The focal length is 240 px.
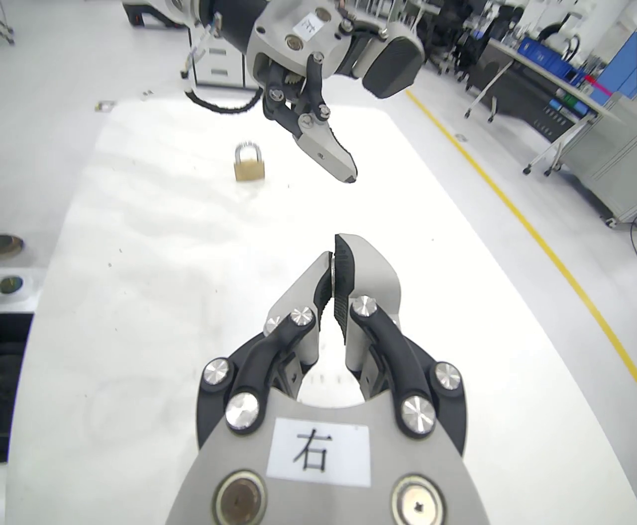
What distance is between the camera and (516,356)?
0.280 metres

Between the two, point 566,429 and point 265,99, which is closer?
point 265,99

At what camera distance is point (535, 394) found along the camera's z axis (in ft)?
0.837

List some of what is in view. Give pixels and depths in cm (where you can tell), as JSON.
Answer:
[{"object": "small brass padlock", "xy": [248, 164], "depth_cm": 35.8}, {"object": "thin silver key", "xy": [330, 266]}]

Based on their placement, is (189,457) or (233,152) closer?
(189,457)

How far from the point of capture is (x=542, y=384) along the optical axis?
0.264 metres

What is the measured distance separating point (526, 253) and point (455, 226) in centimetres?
160.7

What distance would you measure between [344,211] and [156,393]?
316 mm

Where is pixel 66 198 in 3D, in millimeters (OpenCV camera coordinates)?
(-362, -71, 305)

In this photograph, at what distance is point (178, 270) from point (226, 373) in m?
0.248

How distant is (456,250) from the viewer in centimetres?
36.7

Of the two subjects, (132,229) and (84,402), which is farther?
(132,229)

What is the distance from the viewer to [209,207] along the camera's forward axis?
1.098ft

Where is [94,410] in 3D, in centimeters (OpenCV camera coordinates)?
(-20.1, 14.3, 18.4)

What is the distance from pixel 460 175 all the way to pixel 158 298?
2.239 meters

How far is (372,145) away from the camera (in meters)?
0.499

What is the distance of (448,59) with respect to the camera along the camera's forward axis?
384.9 cm

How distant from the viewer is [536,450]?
220mm
